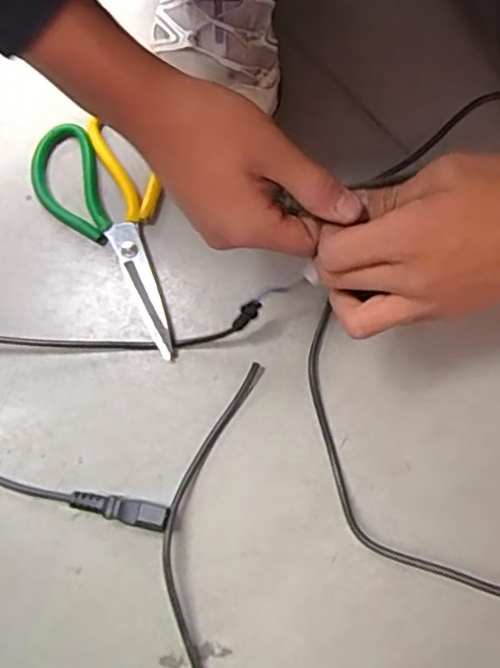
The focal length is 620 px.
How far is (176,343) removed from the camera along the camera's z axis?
465 millimetres

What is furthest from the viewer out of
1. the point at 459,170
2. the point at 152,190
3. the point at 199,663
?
the point at 152,190

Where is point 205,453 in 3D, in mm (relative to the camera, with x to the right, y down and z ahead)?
(-30, 81, 456)

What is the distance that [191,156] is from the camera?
29.3 cm

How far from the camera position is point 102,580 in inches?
17.89

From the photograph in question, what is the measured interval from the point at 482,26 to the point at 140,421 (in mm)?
430

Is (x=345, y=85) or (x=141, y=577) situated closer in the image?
(x=141, y=577)

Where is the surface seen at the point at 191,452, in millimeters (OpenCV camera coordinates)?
(-41, 80, 455)

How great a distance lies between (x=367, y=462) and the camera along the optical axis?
1.452ft

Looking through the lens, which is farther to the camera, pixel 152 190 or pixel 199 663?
pixel 152 190

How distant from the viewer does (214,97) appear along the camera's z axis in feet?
0.948

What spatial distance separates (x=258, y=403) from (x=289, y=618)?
140 mm

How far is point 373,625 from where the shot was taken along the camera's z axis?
1.433 feet

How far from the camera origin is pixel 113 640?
449 millimetres

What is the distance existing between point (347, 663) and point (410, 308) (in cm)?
24.7

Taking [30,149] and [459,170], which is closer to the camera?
[459,170]

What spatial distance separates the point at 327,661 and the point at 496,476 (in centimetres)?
16.4

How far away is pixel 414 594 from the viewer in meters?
0.437

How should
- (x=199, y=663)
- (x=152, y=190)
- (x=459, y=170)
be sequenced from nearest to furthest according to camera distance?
(x=459, y=170) < (x=199, y=663) < (x=152, y=190)

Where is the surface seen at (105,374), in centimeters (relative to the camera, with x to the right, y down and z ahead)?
(-10.7, 2.7, 47.5)

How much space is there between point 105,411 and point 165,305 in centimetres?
8.8

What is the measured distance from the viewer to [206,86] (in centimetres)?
28.9

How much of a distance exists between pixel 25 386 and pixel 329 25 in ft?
1.264
